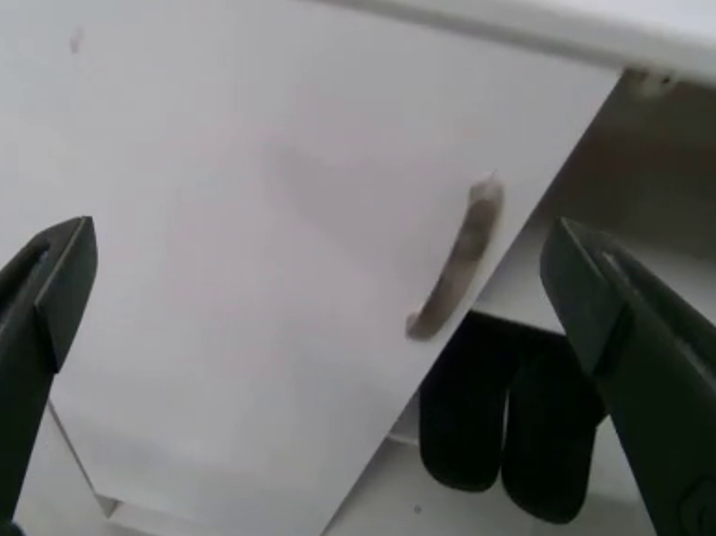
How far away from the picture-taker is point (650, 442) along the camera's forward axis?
9.7 centimetres

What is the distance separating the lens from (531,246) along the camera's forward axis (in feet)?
1.357

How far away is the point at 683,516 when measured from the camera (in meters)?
0.090

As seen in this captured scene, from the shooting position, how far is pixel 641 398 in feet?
0.329

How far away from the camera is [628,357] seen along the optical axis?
4.09 inches

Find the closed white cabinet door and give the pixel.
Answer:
[230, 194]
